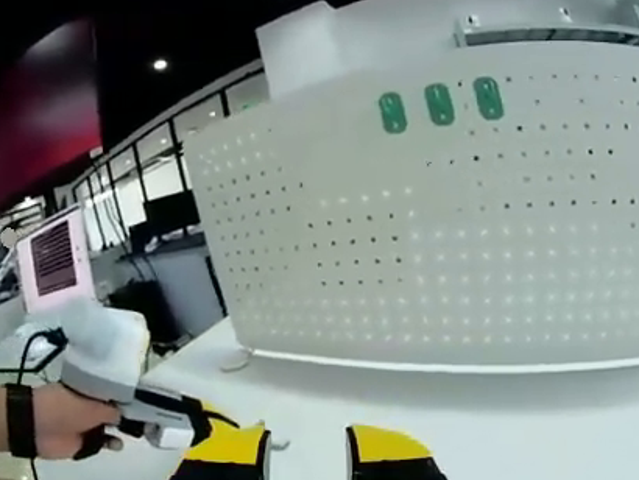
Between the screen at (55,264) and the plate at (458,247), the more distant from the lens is the screen.
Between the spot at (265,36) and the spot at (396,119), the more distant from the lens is the spot at (265,36).
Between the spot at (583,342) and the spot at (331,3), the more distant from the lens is the spot at (331,3).
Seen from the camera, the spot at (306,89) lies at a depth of 36.0 centimeters.
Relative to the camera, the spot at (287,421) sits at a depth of 34.8 centimeters.
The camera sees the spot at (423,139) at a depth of 32.1 centimeters.
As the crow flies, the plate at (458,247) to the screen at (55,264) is 84.8 centimeters.
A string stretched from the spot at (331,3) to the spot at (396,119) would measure 302.9 centimeters.
